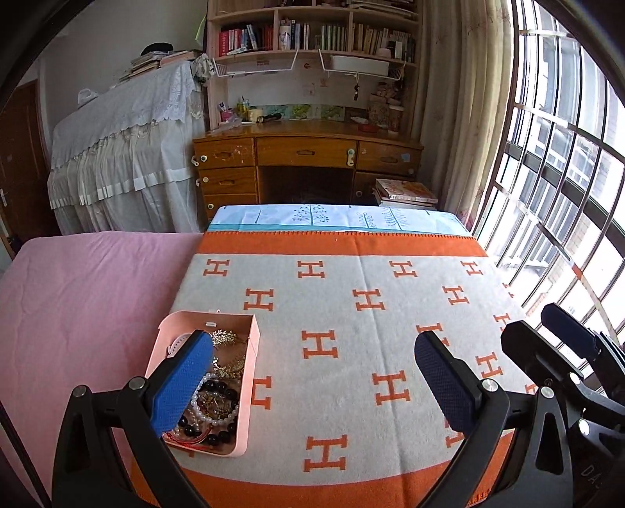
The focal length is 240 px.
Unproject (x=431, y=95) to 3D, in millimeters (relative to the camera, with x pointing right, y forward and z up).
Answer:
(601, 871, 851)

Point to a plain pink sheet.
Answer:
[90,297]

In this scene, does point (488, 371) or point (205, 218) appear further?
point (205, 218)

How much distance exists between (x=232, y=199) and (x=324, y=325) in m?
1.117

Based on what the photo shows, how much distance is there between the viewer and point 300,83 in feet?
4.056

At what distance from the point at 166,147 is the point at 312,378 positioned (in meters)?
1.271

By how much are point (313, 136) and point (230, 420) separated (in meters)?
1.128

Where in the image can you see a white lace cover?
(125,156)

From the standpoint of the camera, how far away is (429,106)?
0.917 meters

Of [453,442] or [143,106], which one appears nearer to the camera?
[453,442]

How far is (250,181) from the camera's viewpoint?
1.189 m

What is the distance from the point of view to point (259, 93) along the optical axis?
4.186 ft

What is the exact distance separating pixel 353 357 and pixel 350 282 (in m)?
0.140

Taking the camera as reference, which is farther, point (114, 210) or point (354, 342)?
point (114, 210)

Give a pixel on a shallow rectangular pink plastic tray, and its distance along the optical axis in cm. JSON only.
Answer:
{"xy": [250, 374], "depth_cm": 26.1}

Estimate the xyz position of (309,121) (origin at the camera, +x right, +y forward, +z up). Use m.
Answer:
(-0.008, 1.332, 0.910)

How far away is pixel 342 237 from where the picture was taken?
497 mm

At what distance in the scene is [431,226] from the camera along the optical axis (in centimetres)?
55.3

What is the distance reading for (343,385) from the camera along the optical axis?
272 mm

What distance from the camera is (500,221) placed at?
30.76 inches
